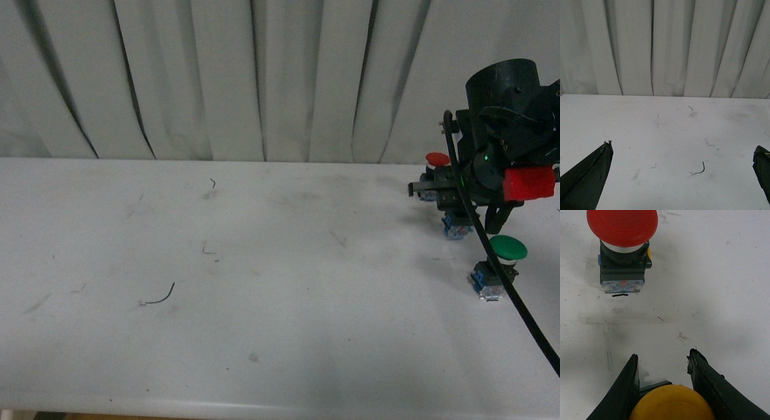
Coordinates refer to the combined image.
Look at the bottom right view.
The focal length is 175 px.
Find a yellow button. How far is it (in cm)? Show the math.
Position in the image: (671, 404)
Edges: (638, 402), (706, 402)
Span in the image = 706 − 638 = 68 px
Actual span ≈ 2.8 cm
Distance from the camera = focal length × actual span ÷ span in the image = 175 × 2.8 ÷ 68 = 7.2 cm
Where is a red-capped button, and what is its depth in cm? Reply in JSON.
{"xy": [622, 228], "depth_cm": 9.1}
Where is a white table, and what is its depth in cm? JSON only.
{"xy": [721, 276], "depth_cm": 18.6}
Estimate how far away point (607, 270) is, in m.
0.128
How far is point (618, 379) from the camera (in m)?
0.077
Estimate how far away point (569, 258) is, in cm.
16.7
